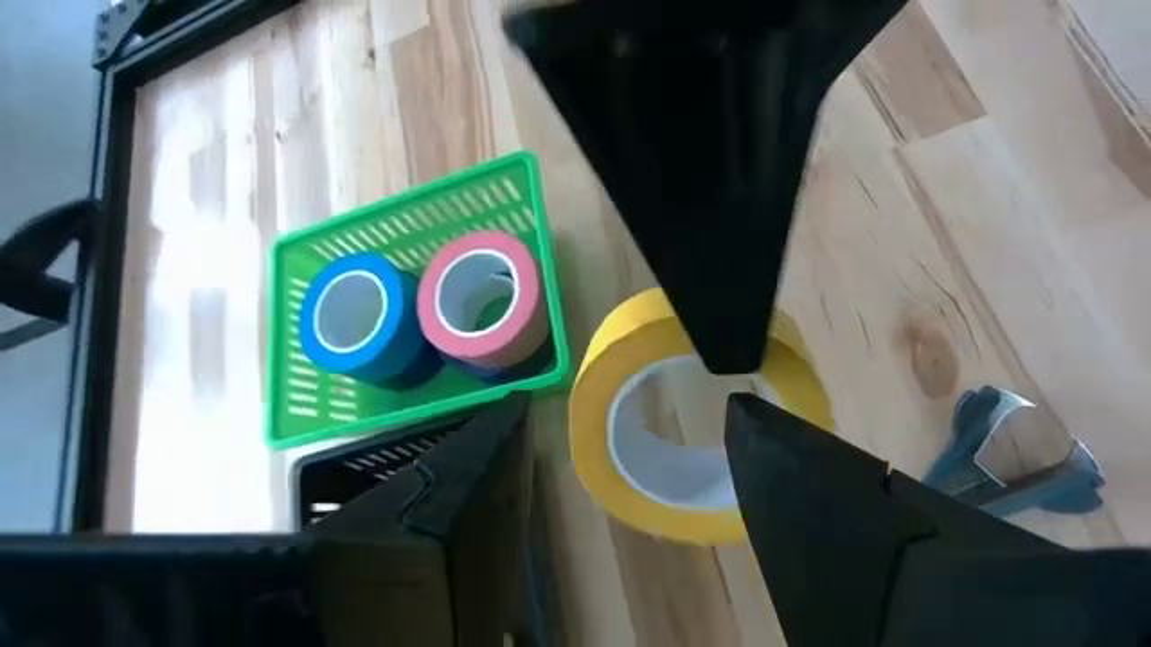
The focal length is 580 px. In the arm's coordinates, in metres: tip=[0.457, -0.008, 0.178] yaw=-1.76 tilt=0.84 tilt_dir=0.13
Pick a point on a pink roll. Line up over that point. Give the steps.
Pink roll: at (479, 295)
Spot straight below the gripper: (669, 463)
Offset right in the image ≈ -0.110 m
Offset up in the image ≈ 0.112 m
Image right, in the arm's axes = (cos(yaw), sin(yaw)) = (cos(-1.76), sin(-1.76)) = (-0.188, -0.982)
Image up, in the arm's axes = (-sin(yaw), cos(yaw)) = (0.982, -0.188)
Move = offset right × image right + offset up × image up = -0.110 × (-0.188, -0.982) + 0.112 × (0.982, -0.188) = (0.131, 0.087) m
New position = tip + move = (0.457, -0.008) + (0.131, 0.087) = (0.588, 0.079) m
Length of the move = √(0.131² + 0.087²) = 0.157 m
Lined up to begin with (within 0.02 m)? 0.157 ≥ 0.02, so no
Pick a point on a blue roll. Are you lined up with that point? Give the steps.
Blue roll: at (353, 310)
Spot straight below the gripper: (669, 463)
Offset right in the image ≈ -0.165 m
Offset up in the image ≈ 0.100 m
Image right, in the arm's axes = (cos(yaw), sin(yaw)) = (cos(-1.76), sin(-1.76)) = (-0.188, -0.982)
Image up, in the arm's axes = (-sin(yaw), cos(yaw)) = (0.982, -0.188)
Move = offset right × image right + offset up × image up = -0.165 × (-0.188, -0.982) + 0.100 × (0.982, -0.188) = (0.129, 0.143) m
New position = tip + move = (0.457, -0.008) + (0.129, 0.143) = (0.586, 0.135) m
Length of the move = √(0.129² + 0.143²) = 0.193 m
Lined up (within 0.02 m)? 0.193 ≥ 0.02, so no
